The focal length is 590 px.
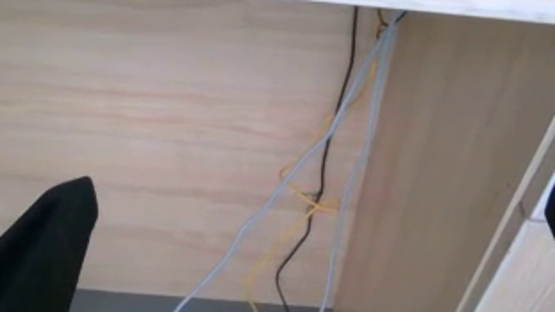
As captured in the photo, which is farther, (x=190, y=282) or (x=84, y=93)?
(x=190, y=282)

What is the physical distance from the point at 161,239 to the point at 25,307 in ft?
3.47

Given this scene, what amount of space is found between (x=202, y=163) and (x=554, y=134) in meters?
0.71

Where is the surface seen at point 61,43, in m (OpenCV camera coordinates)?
(-0.305, -0.157, 0.869)

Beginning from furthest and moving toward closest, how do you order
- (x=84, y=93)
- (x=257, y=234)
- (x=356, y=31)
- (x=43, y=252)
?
(x=257, y=234) > (x=84, y=93) > (x=356, y=31) > (x=43, y=252)

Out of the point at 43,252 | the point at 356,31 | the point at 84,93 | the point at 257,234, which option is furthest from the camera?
the point at 257,234

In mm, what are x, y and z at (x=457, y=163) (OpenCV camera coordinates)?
(152, 7, 507)

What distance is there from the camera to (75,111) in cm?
94.3

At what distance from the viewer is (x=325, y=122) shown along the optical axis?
918 millimetres

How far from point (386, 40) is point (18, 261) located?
28.45 inches

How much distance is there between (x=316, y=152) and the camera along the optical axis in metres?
0.95

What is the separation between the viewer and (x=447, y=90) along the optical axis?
562mm

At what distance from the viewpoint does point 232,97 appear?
906 millimetres

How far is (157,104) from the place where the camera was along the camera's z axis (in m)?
0.92

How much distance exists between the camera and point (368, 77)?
0.84m

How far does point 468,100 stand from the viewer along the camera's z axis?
1.615ft

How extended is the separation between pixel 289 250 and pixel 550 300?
2.446ft

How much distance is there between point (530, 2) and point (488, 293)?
221 millimetres

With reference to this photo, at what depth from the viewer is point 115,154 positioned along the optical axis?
993 mm

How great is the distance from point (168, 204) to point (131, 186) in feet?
0.23

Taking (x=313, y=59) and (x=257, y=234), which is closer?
(x=313, y=59)

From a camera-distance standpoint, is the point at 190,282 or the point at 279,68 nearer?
the point at 279,68

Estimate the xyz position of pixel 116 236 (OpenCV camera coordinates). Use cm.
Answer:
(-30.4, 15.3, 112.7)
